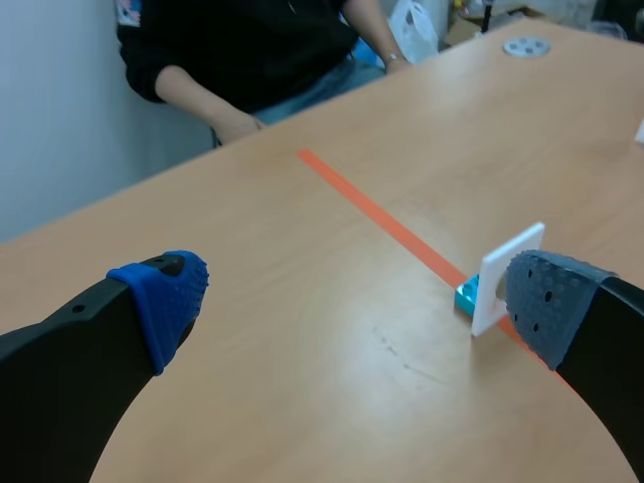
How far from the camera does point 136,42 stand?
0.805 meters

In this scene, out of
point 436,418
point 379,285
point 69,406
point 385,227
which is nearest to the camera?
point 69,406

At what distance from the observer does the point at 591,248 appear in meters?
0.379

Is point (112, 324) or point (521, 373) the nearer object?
point (112, 324)

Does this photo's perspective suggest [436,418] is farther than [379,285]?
No

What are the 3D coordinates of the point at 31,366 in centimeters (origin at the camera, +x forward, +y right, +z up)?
(6.2, -4.7, -1.9)

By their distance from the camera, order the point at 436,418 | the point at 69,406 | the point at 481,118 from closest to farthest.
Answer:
1. the point at 69,406
2. the point at 436,418
3. the point at 481,118

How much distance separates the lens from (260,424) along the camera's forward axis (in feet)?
0.990

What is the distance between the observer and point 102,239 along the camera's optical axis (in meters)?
0.467

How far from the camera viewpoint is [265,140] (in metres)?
0.575

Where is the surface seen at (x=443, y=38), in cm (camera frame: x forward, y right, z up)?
(212.3, 63.8, 114.1)

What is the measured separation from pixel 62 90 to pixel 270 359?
744 millimetres

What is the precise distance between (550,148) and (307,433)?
0.440 meters

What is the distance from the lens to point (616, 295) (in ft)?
0.252

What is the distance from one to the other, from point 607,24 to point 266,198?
233.2cm

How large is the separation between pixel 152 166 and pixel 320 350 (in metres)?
0.832

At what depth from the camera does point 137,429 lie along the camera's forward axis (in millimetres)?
309

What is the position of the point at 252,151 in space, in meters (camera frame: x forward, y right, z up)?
(0.560, -0.104, 0.139)

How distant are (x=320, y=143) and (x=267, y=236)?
187mm

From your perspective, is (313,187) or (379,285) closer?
(379,285)

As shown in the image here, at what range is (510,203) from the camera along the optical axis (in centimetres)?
43.2

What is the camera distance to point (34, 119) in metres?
0.732

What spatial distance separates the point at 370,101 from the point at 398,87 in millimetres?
62
